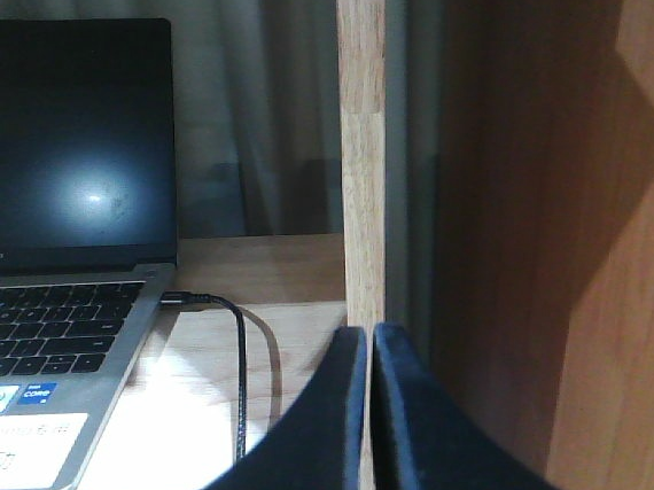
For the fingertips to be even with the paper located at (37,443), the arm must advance 15.8 cm.
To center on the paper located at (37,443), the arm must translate left.
